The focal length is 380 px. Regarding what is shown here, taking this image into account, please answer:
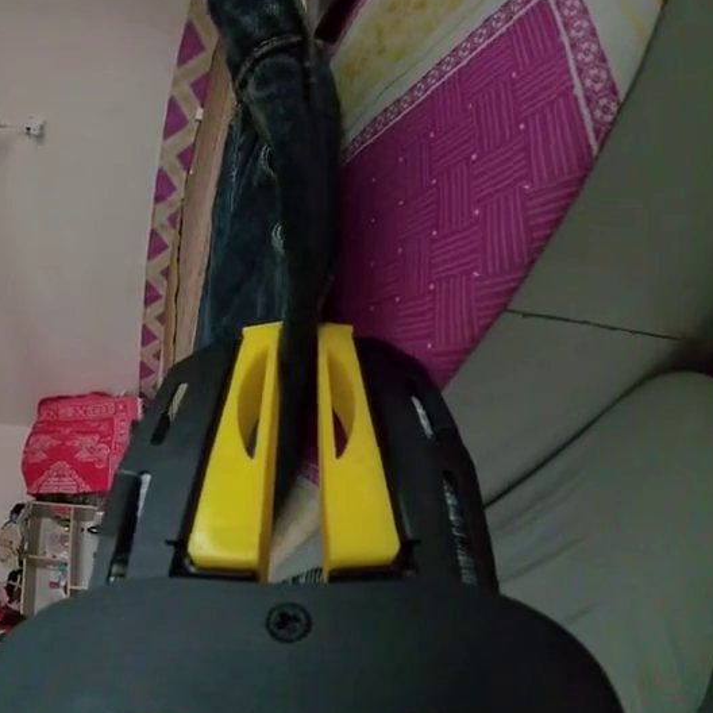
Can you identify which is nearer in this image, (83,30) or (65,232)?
(83,30)

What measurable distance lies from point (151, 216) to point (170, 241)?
232 mm

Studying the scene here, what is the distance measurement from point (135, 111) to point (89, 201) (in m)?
0.725

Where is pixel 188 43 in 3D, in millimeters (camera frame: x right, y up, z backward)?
(-894, 1757, -1566)

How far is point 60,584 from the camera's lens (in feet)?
8.212

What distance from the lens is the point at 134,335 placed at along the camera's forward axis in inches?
118.40

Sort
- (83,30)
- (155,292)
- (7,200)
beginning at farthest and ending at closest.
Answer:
(155,292), (7,200), (83,30)

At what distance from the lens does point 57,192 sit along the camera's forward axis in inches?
75.18

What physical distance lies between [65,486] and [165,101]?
130.47 inches

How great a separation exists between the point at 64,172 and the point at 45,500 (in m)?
2.964

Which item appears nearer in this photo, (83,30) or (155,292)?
(83,30)

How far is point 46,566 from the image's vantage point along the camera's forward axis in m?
2.542

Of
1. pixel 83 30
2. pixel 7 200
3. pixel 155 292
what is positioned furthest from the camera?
pixel 155 292

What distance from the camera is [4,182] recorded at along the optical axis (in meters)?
1.688

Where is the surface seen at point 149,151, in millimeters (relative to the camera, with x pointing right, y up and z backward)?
(-1289, 1294, -1975)

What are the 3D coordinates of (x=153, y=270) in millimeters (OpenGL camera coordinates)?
(-1540, 644, -2602)

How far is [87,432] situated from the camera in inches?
122.75

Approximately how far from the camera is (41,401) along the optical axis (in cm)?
312.4

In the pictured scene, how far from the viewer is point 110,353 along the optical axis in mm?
3063

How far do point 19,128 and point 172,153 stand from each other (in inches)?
41.91

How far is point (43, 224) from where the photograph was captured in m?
2.022

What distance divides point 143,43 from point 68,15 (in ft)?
1.692

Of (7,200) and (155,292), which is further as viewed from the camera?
(155,292)
